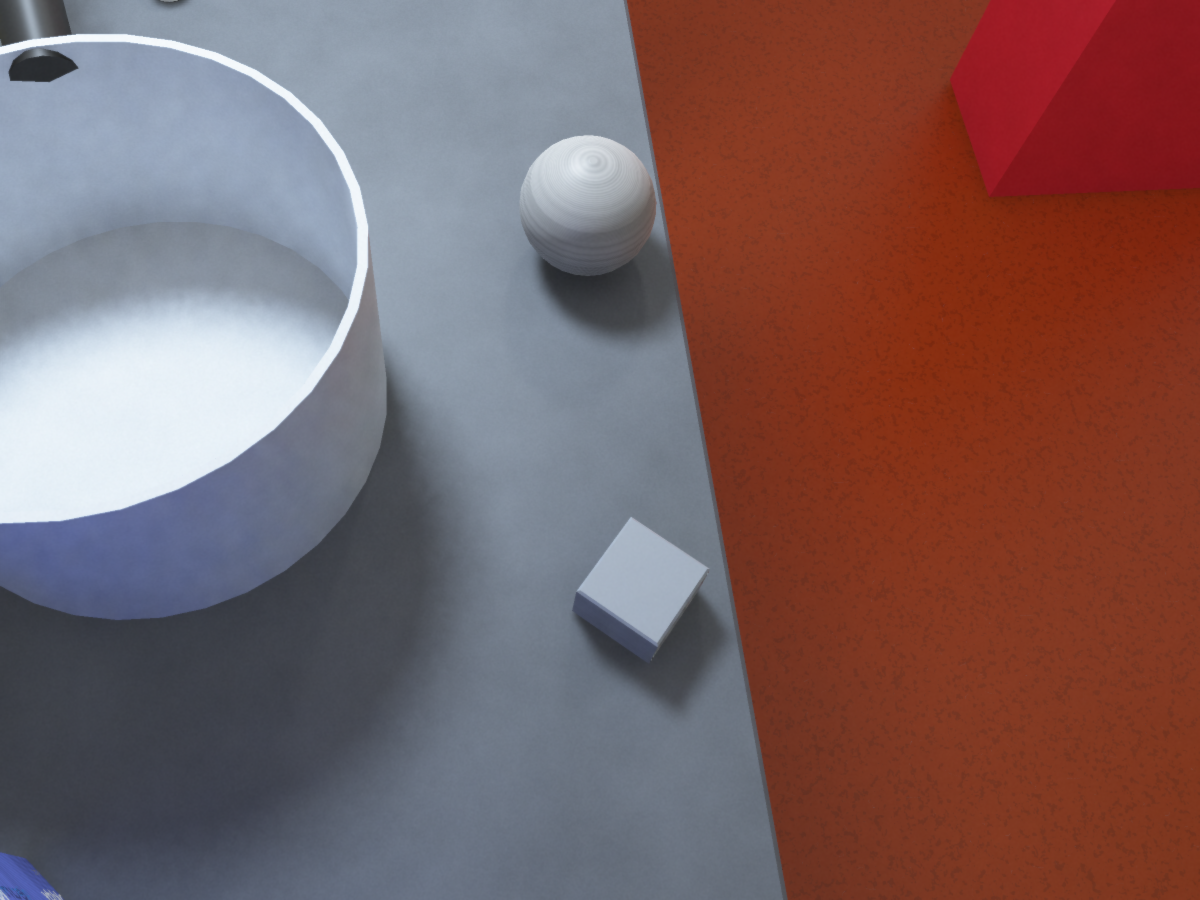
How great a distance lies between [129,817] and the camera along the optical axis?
1.116ft

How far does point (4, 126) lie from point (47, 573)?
0.157 meters

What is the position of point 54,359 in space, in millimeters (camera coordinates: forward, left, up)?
(401, 201, 33)

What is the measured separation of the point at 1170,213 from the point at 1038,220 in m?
0.205

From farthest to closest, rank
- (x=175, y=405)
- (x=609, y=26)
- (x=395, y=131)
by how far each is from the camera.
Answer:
(x=609, y=26), (x=395, y=131), (x=175, y=405)

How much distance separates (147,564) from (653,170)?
0.265 metres

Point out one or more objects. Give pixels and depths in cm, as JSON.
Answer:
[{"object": "ball", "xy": [587, 205], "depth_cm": 39.9}]

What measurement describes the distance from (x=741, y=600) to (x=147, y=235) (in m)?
0.942

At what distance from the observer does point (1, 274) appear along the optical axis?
409mm

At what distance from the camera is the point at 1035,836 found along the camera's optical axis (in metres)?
1.180

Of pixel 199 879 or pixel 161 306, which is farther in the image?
pixel 161 306

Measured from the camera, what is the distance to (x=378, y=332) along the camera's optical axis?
370 mm

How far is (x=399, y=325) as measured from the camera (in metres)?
0.425

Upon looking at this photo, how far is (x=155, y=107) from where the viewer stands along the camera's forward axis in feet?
1.237

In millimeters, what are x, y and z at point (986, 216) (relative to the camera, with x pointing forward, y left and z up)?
(1545, -549, 332)

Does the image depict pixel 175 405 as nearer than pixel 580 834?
No

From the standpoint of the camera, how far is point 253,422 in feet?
1.303

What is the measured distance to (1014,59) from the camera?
1.462 m
